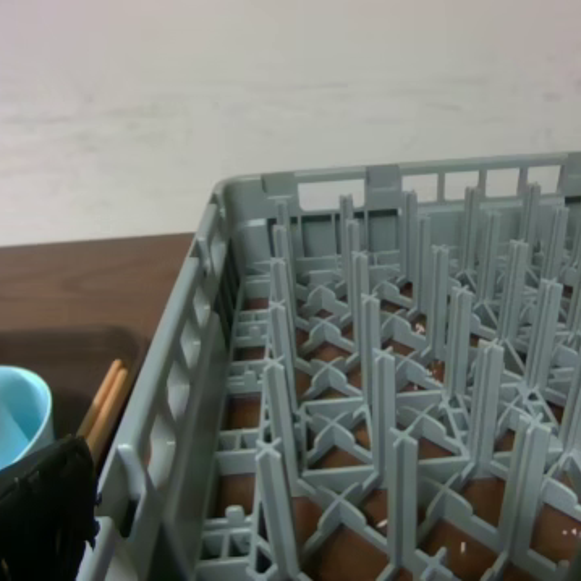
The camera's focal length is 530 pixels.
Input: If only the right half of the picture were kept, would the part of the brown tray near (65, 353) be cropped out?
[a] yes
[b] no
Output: [a]
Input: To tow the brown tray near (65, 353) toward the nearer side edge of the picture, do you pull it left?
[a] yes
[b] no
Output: [a]
